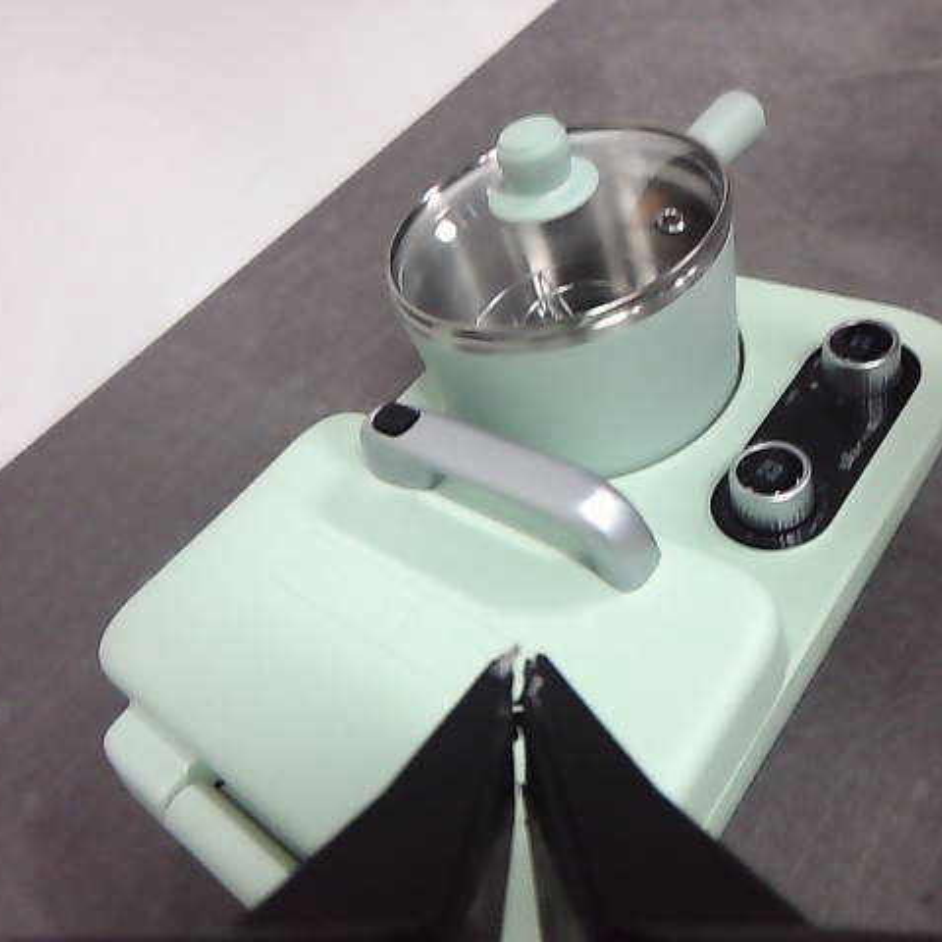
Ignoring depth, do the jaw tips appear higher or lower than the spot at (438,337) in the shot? The jaw tips are lower in the shot.
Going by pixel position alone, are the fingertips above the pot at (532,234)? No.
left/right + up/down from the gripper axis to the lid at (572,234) It's 2.2 cm right and 3.2 cm up in the gripper's frame.
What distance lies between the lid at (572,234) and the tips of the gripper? 30.2 cm.
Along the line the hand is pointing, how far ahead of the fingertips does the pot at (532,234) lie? 29.8 cm from the fingertips.
